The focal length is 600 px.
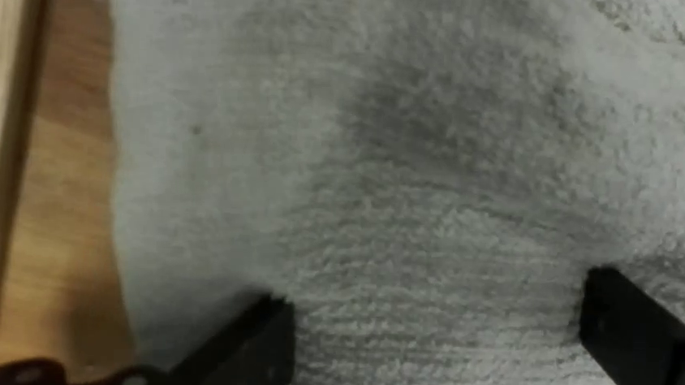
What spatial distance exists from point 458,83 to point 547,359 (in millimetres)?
74

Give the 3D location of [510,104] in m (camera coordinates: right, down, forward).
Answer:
(0.037, -0.020, 0.136)

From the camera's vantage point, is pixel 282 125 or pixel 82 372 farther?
pixel 282 125

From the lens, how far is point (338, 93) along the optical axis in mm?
130

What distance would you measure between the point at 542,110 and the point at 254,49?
0.066m

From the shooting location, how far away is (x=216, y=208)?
0.434 ft

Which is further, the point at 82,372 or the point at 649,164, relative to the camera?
the point at 649,164

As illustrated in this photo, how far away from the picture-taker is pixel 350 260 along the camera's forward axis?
5.43 inches

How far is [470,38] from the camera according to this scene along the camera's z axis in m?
0.132

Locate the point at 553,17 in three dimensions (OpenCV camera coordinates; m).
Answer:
(0.047, -0.039, 0.136)

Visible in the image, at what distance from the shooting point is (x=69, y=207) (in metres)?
0.130

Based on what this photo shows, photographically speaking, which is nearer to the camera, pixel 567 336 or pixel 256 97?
pixel 256 97

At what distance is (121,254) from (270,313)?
3.7 centimetres

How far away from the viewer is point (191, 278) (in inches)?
5.33

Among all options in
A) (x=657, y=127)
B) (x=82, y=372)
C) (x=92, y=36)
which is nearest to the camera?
(x=82, y=372)

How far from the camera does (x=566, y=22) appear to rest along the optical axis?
0.450ft

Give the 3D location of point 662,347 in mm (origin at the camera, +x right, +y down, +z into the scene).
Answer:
(67, 33, 129)

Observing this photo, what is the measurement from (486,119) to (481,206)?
2.0 cm

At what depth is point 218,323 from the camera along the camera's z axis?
13.8 centimetres

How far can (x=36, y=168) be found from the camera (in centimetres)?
12.6

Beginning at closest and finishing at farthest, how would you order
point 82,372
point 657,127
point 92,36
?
point 82,372 → point 92,36 → point 657,127

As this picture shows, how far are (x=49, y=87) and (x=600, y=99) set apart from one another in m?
0.121
